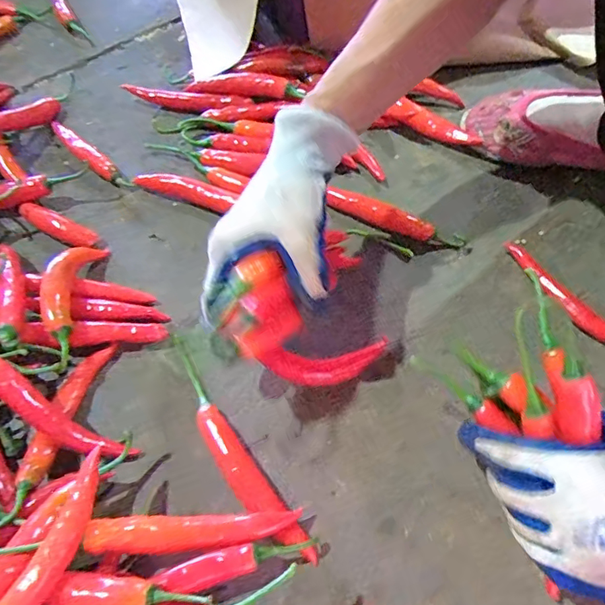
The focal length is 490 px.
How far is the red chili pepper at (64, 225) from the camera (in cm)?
45.4
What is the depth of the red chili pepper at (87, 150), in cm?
50.0
